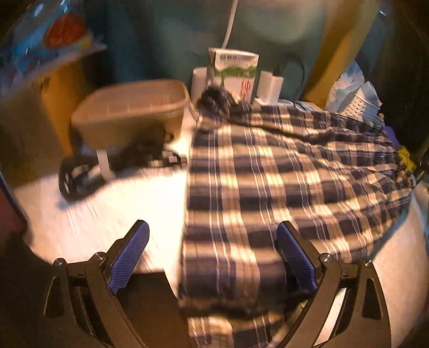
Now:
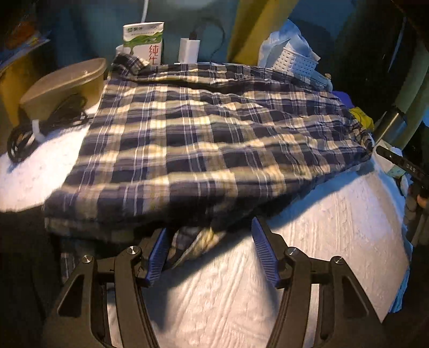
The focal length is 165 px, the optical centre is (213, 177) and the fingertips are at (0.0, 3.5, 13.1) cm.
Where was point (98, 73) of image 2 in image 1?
[184, 103]
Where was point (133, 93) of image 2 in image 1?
[229, 132]
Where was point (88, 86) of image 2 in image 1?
[174, 118]
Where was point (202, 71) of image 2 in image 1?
[294, 119]
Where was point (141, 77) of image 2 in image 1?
[235, 117]
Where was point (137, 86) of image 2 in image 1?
[230, 124]
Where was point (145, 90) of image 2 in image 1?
[242, 131]
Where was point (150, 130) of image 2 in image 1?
[269, 187]
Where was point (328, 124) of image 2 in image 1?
[387, 173]
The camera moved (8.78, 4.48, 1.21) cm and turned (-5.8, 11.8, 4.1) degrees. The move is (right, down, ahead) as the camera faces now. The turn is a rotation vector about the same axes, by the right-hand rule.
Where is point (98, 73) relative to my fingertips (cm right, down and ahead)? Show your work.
In image 1: (184, 103)
Lens distortion: too large to triangulate
Depth by eye ≈ 16.3 cm
Right of the camera ≈ -17.1 cm
Down from the camera ≈ -15.6 cm
Offset = (right, down, depth) − fingertips = (-17.1, -15.6, 16.3) − (0.0, 3.5, 13.1) = (-17.1, -19.1, 3.2) cm
Would the fingertips close on that exact spot? no
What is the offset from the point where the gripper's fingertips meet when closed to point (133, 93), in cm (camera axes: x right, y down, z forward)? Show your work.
In image 1: (229, 132)
Lens distortion: too large to triangulate
Depth by eye ≈ 18.9 cm
Right of the camera ≈ -11.1 cm
Down from the camera ≈ -11.8 cm
Offset = (right, down, depth) − fingertips = (-11.1, -11.8, 18.9) − (0.0, 3.5, 13.1) = (-11.1, -15.3, 5.8) cm
Would the fingertips close on that exact spot? no
